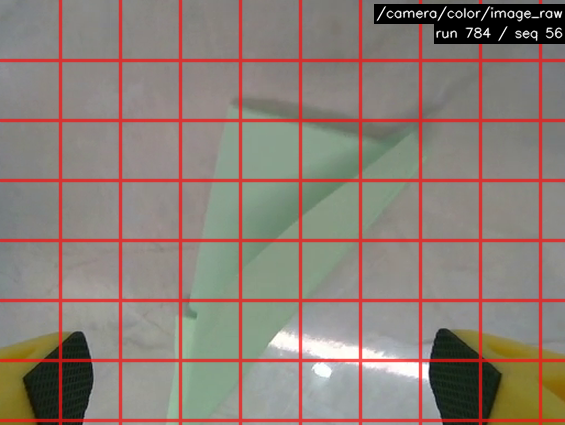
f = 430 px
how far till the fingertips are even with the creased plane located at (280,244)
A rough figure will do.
approximately 9 centimeters

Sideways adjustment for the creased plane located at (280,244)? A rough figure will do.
right: 1 centimeter

